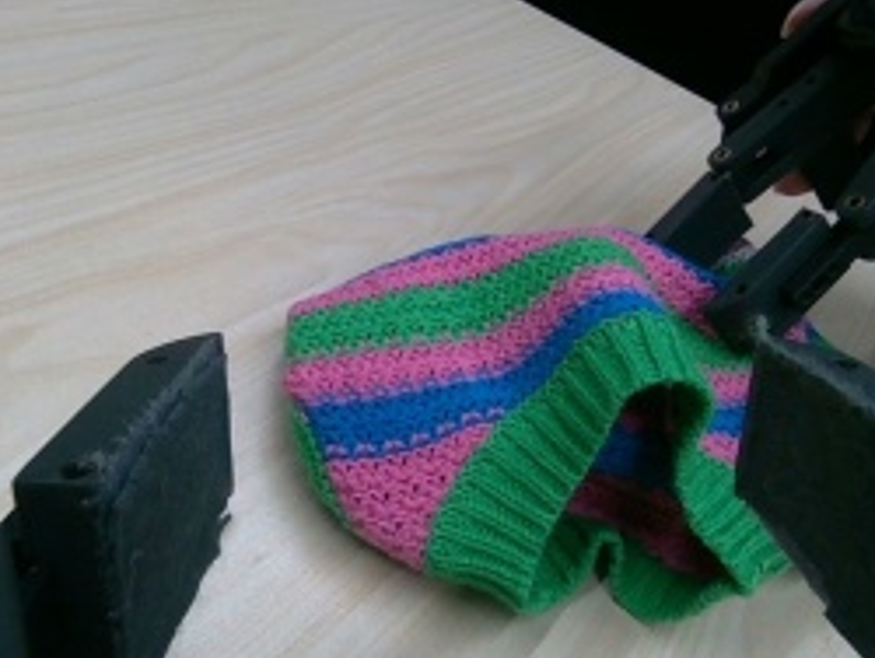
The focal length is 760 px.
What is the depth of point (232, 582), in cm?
16.3
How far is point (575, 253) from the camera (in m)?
0.19
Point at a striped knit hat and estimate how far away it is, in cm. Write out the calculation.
Position in the image: (516, 379)
Endpoints: (491, 238), (559, 599)
Size in pixels = sqrt((559 - 491)^2 + (599 - 238)^2) = 367 px
Physical size ≈ 9.4 cm
Distance from the camera = focal length * physical size / size in pixels = 760 * 9.4 / 367 = 19.5 cm
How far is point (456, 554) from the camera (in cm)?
16.4
